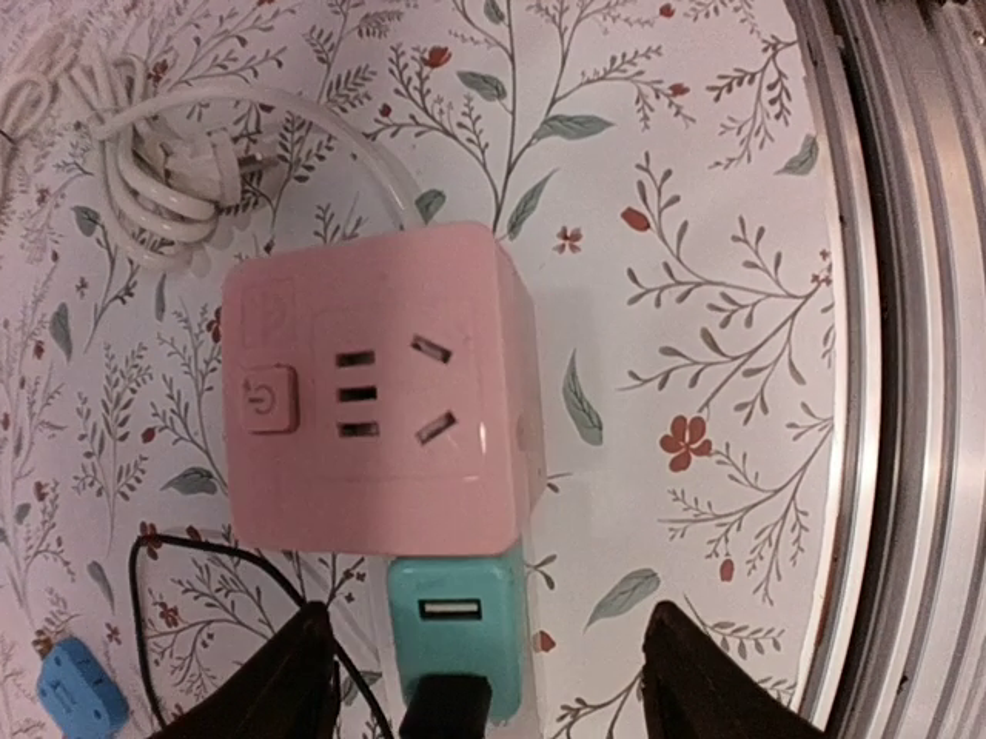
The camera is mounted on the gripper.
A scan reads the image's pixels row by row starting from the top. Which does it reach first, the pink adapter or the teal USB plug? the pink adapter
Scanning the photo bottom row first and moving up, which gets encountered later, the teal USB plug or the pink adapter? the pink adapter
